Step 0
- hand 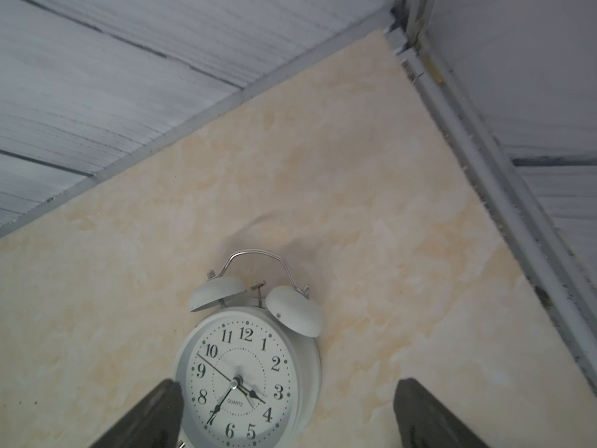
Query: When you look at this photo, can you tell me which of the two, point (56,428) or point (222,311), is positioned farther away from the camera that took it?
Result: point (56,428)
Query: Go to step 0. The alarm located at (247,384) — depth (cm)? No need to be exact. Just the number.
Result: 17
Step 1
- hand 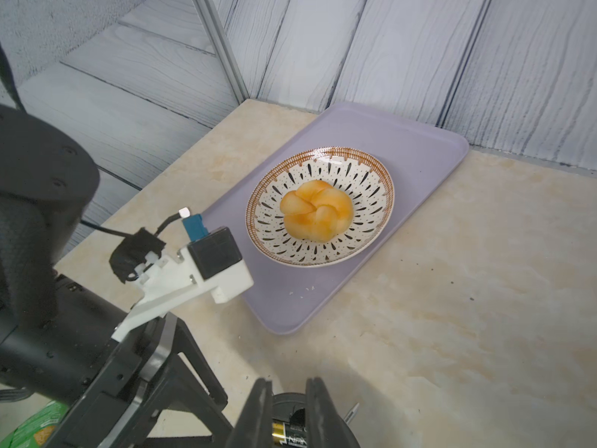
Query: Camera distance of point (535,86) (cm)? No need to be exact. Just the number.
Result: 32
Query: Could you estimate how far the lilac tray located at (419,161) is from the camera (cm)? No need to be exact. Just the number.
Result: 38
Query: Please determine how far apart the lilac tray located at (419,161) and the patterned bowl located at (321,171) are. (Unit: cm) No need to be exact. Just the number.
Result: 14
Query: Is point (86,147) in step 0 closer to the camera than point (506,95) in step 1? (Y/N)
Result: Y.
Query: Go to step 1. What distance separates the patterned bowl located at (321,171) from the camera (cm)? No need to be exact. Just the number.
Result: 40
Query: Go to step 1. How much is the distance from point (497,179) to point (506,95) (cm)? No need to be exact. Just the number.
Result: 10
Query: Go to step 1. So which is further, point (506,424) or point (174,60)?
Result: point (174,60)
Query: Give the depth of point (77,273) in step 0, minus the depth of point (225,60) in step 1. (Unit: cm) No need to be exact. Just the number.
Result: -30
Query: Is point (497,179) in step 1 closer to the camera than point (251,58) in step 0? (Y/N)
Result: N.
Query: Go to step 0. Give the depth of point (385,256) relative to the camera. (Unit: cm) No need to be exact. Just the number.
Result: 22
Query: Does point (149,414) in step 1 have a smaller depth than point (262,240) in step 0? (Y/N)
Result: Y.
